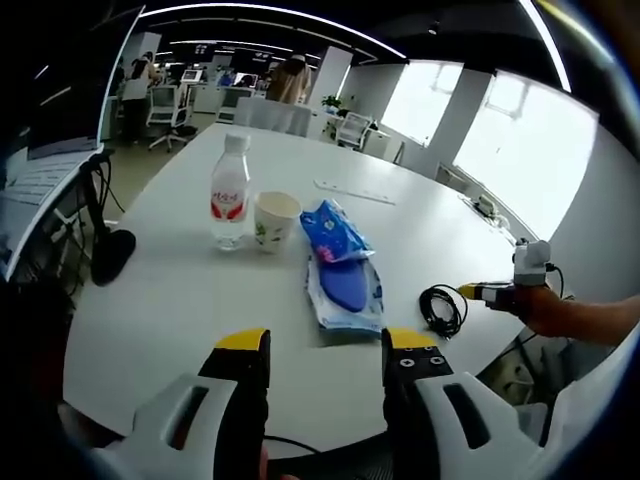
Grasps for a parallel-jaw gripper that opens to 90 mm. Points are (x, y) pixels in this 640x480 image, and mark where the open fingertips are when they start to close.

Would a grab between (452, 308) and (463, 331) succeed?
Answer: No

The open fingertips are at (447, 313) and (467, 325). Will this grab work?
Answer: Yes

